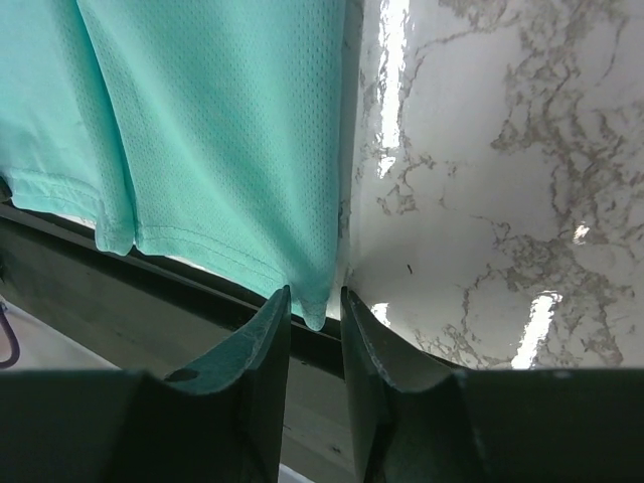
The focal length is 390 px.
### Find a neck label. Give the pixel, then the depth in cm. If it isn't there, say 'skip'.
skip

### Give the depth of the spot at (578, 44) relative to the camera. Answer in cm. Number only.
7.8

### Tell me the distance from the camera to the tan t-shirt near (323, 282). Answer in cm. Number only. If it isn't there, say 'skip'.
skip

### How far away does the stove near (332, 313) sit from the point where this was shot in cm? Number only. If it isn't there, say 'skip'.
skip

